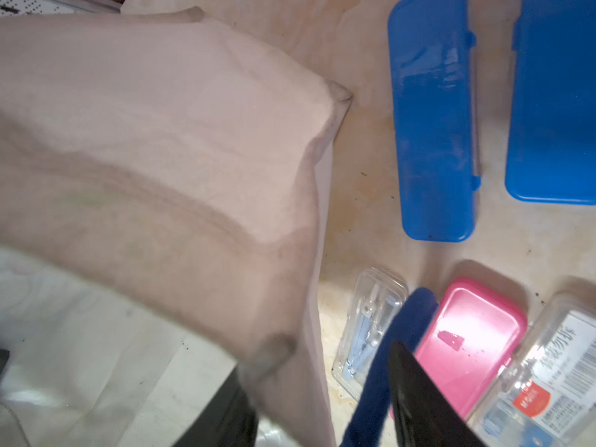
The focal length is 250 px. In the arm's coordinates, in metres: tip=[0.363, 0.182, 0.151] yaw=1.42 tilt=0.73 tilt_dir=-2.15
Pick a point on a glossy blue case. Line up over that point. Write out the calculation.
Glossy blue case: pixel (432, 40)
Going straight down, the gripper lands at: (433, 260)
Offset right in the image ≈ -0.006 m
Offset up in the image ≈ 0.144 m
Image right, in the arm's axes = (cos(yaw), sin(yaw)) = (cos(1.42), sin(1.42)) = (0.150, 0.989)
Image up, in the arm's axes = (-sin(yaw), cos(yaw)) = (-0.989, 0.150)
Move = offset right × image right + offset up × image up = -0.006 × (0.150, 0.989) + 0.144 × (-0.989, 0.150) = (-0.143, 0.016) m
New position = tip + move = (0.363, 0.182) + (-0.143, 0.016) = (0.220, 0.198) m
Length of the move = √((-0.143)² + 0.016²) = 0.144 m
Lined up before the move (within 0.02 m)? 0.144 ≥ 0.02, so no
